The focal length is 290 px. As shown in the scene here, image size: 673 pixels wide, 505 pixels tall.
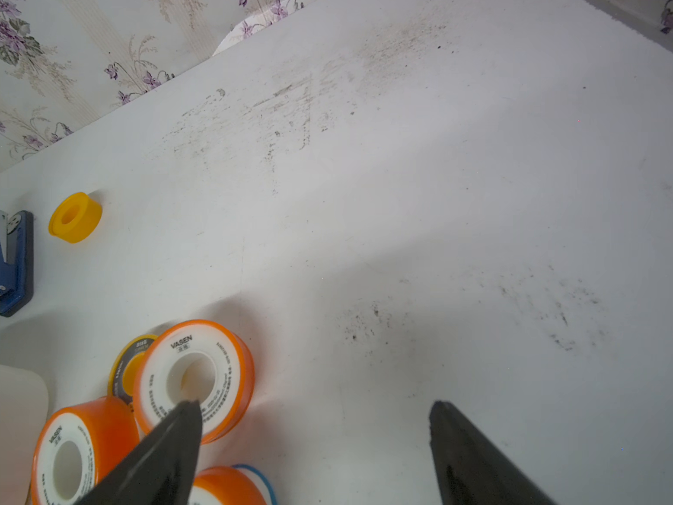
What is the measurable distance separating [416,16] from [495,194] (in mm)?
240

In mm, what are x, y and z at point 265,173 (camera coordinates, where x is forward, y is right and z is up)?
(285, -73, 74)

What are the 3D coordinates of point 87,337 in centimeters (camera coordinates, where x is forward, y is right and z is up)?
(24.8, -23.2, -7.4)

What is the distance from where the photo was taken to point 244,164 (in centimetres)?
29.9

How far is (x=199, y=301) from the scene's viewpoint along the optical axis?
238 mm

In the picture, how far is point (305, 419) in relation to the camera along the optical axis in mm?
183

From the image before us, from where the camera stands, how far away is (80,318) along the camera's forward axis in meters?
0.260

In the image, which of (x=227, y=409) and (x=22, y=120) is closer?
(x=227, y=409)

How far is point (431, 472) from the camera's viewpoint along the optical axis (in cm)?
16.0

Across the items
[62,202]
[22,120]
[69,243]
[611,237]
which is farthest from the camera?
[22,120]

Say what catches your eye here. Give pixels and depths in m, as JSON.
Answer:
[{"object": "blue-rimmed spool", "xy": [263, 488], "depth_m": 0.165}]

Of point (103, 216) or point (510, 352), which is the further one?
point (103, 216)

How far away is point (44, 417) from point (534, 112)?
1.500 feet

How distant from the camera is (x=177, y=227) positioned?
282 millimetres

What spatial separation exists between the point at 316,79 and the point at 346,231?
0.197m

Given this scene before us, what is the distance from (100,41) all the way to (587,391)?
0.643m

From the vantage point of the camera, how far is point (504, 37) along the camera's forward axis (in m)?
0.289

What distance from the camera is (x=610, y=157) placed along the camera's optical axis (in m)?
0.215
